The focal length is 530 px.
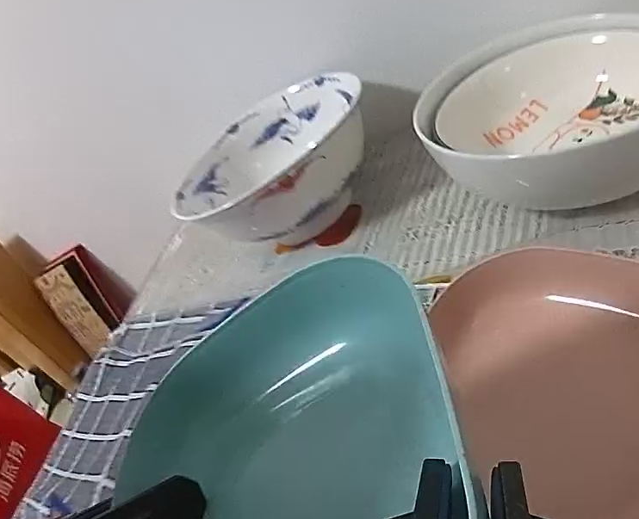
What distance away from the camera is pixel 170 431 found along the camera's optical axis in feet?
0.643

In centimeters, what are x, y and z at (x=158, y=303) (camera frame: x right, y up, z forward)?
(-16.1, -3.8, 50.8)

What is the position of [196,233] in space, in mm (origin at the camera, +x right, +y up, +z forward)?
(-135, 30, 571)

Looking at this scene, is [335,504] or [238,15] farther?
[238,15]

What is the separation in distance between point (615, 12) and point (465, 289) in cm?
26.9

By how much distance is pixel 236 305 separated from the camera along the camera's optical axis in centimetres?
40.6

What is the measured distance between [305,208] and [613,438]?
0.265m

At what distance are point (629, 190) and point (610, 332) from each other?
88 millimetres

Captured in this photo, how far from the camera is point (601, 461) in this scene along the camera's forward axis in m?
0.177

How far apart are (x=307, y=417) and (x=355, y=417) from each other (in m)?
0.023

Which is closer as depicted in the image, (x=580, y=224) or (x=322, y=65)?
(x=580, y=224)

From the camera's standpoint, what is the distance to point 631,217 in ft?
0.859

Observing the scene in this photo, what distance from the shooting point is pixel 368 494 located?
0.138 meters

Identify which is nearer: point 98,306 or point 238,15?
point 238,15

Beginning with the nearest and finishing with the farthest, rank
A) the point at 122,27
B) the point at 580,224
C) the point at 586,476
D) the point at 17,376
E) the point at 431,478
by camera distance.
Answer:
the point at 431,478 → the point at 586,476 → the point at 580,224 → the point at 122,27 → the point at 17,376

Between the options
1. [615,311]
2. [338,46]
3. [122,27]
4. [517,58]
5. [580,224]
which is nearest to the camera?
[615,311]

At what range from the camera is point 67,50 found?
1.828ft

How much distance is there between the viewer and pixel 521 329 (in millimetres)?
242

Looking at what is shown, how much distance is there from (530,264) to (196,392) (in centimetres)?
16.6

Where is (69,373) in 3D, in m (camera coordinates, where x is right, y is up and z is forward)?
(-0.482, -0.186, 0.908)

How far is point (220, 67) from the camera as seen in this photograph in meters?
0.510

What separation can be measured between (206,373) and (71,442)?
32.2 cm

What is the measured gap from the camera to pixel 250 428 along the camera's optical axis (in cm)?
18.8
